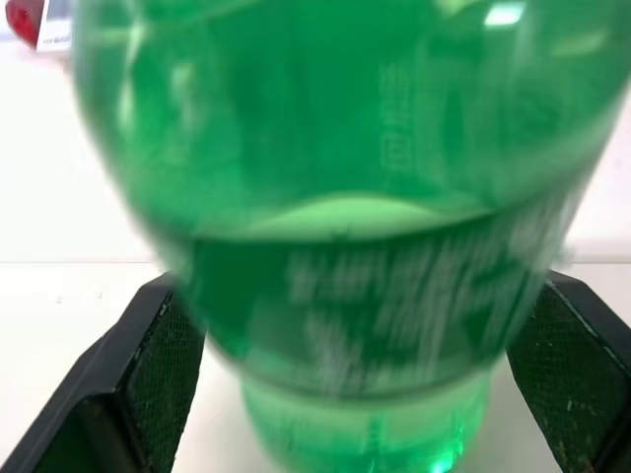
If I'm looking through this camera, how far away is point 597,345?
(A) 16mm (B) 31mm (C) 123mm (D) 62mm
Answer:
(D)
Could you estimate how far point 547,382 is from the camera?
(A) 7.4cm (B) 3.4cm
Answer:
(A)
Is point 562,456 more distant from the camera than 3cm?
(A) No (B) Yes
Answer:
(B)
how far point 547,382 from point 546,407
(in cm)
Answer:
0.5cm
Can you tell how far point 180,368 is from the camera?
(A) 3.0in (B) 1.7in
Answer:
(A)
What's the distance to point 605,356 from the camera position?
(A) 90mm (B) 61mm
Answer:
(B)
